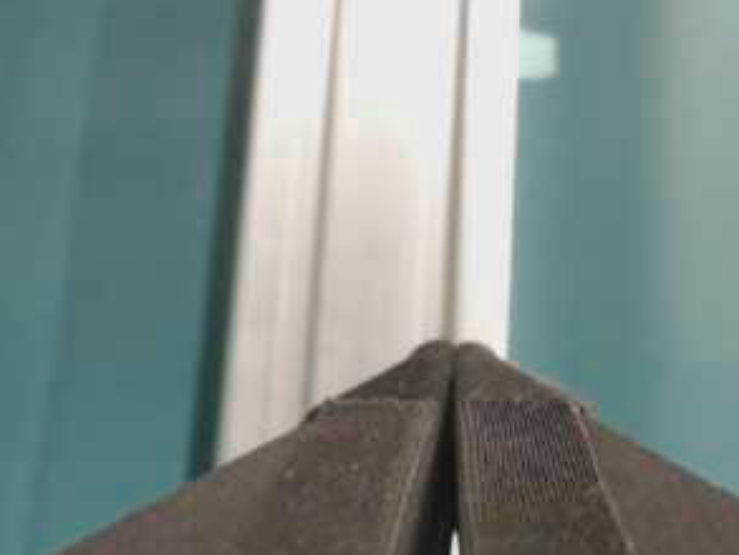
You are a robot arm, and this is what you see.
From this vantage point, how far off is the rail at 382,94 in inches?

Approx. 15.4 inches.

